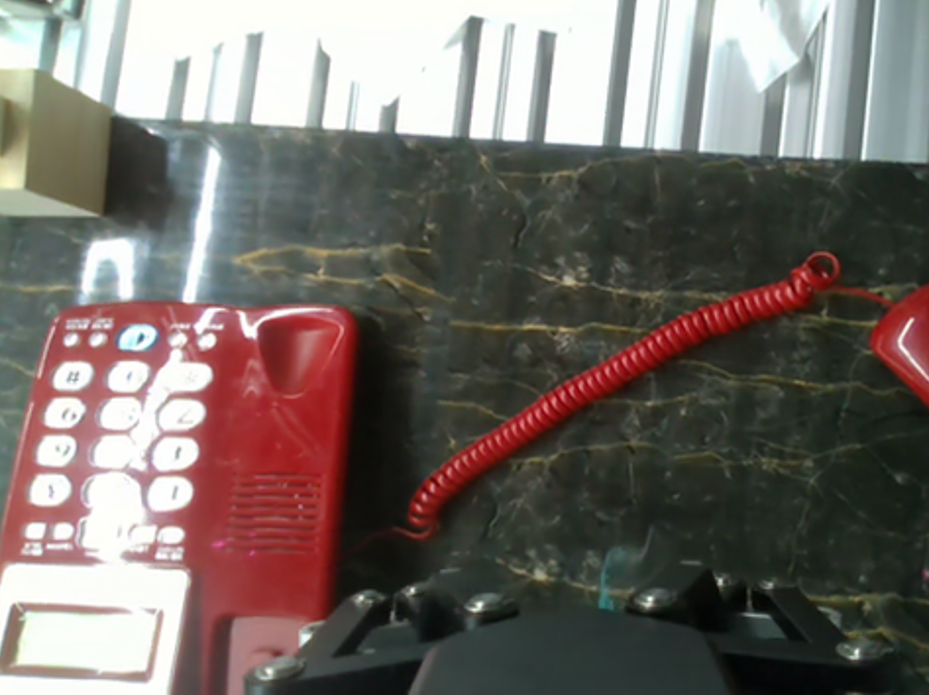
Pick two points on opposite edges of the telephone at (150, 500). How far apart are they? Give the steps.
Real size ≈ 16.3 cm
Edges: (10, 487), (338, 518)
Size in the image = √((338 − 10)² + (518 − 487)²) = 329 px
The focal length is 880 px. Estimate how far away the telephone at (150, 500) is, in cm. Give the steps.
Distance = focal length × real size / size in the image = 880 × 16.3 / 329 = 43.6 cm
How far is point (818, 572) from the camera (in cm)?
42.5
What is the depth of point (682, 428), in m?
0.438
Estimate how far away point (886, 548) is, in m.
0.423
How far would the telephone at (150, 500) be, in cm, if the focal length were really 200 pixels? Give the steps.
Distance = focal length × real size / size in the image = 200 × 16.3 / 329 = 9.9 cm
